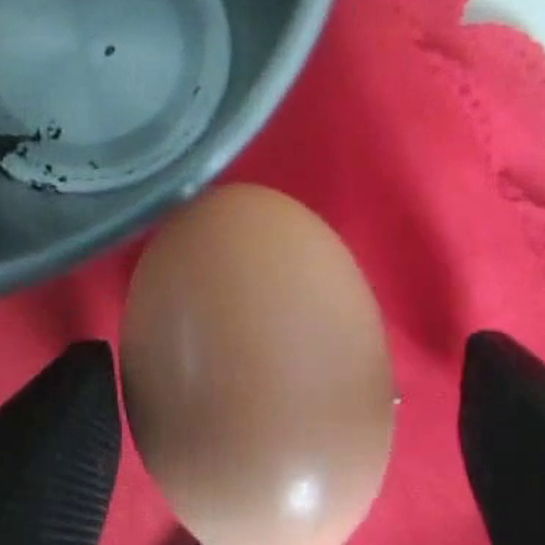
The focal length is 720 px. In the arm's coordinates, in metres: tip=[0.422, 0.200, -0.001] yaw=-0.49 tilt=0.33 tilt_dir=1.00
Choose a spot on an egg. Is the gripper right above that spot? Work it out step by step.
Egg: pixel (251, 363)
Going straight down, the gripper lands at: (288, 390)
Gap right in the picture ≈ -0.007 m
Gap up in the picture ≈ 0.011 m
Picture right, in the arm's axes = (cos(yaw), sin(yaw)) = (cos(-0.49), sin(-0.49)) = (0.882, -0.471)
Picture up, in the arm's axes = (-sin(yaw), cos(yaw)) = (0.471, 0.882)
Move = gap right * picture right + gap up * picture up = -0.007 * (0.882, -0.471) + 0.011 * (0.471, 0.882) = (-0.001, 0.013) m
New position = tip + move = (0.422, 0.200) + (-0.001, 0.013) = (0.421, 0.213) m
Length of the move = sqrt((-0.001)^2 + 0.013^2) = 0.013 m
Lined up (within 0.02 m)? 0.013 < 0.02, so yes
